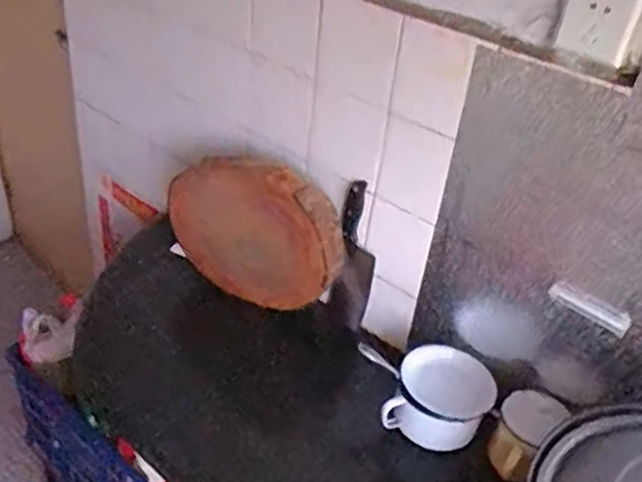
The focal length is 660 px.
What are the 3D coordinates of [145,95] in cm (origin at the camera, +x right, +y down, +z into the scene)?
(-45.3, -37.8, 170.3)

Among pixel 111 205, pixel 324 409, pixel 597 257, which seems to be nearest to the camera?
pixel 597 257

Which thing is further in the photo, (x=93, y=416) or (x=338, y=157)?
(x=93, y=416)

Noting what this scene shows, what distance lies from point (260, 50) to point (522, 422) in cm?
117.8

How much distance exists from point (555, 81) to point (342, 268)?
47.4cm

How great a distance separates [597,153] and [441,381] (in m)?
0.395

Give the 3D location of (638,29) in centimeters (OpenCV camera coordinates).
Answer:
(34.7, -23.1, 72.1)

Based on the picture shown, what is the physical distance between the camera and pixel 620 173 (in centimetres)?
80.3

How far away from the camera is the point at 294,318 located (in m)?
1.230

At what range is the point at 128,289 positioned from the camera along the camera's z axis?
1.288 m

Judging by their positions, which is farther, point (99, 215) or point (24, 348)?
point (99, 215)

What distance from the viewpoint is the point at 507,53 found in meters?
0.817

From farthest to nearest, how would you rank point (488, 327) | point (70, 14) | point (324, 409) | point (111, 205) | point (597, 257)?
point (111, 205) → point (70, 14) → point (324, 409) → point (488, 327) → point (597, 257)

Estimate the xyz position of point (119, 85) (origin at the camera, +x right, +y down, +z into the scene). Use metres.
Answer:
(-0.503, -0.387, 1.641)

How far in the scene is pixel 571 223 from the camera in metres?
0.874

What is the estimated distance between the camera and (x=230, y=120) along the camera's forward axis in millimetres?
1844

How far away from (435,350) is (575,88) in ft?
1.434

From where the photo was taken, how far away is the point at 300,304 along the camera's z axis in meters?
1.214

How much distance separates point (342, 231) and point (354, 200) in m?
0.058

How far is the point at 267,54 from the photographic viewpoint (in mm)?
1744

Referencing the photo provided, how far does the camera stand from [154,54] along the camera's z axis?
167.0cm

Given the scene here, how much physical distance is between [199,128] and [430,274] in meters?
1.021
